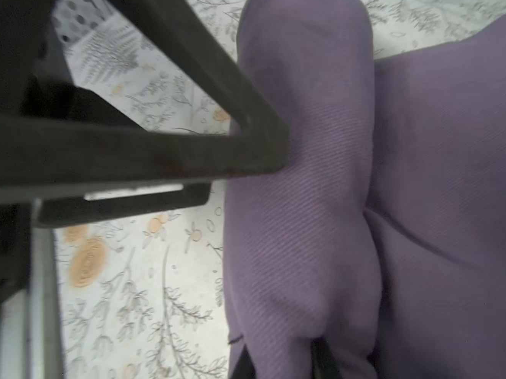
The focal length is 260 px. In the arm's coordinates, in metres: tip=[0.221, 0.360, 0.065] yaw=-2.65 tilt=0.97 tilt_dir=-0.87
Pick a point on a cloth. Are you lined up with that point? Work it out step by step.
Cloth: pixel (460, 252)
Going straight down, the gripper lands at: (286, 345)
Error right in the picture: about 0.078 m
Error up in the picture: about 0.040 m
Picture right, in the arm's axes = (cos(yaw), sin(yaw)) = (cos(-2.65), sin(-2.65)) = (-0.882, -0.472)
Picture up, in the arm's axes = (-sin(yaw), cos(yaw)) = (0.472, -0.882)
Move = error right * picture right + error up * picture up = 0.078 * (-0.882, -0.472) + 0.040 * (0.472, -0.882) = (-0.050, -0.072) m
New position = tip + move = (0.221, 0.360) + (-0.050, -0.072) = (0.171, 0.288) m
Length of the move = sqrt((-0.050)^2 + (-0.072)^2) = 0.088 m
Lined up (within 0.02 m)? 0.088 >= 0.02, so no
